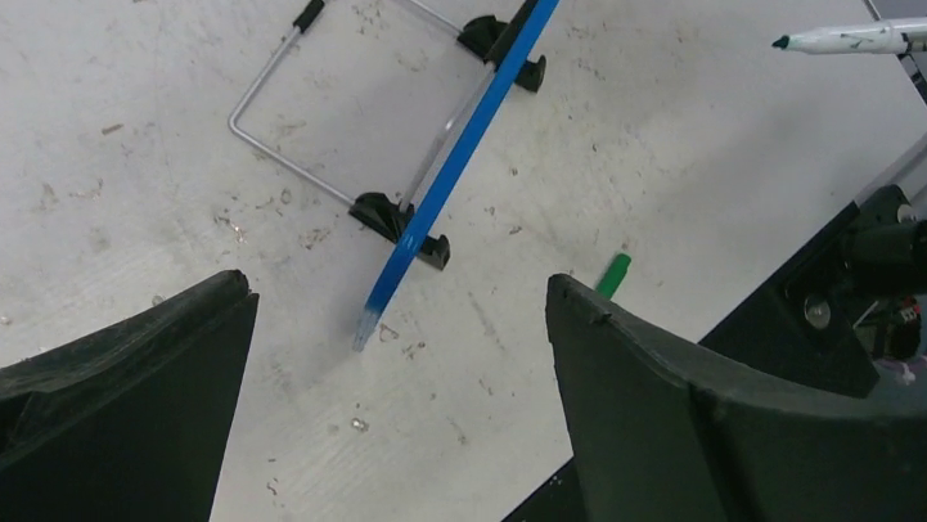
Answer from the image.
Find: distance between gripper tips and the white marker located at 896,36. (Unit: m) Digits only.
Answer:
0.162
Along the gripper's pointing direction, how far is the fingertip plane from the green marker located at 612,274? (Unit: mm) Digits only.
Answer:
157
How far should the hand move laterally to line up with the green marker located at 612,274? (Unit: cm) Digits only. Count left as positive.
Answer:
-15.4
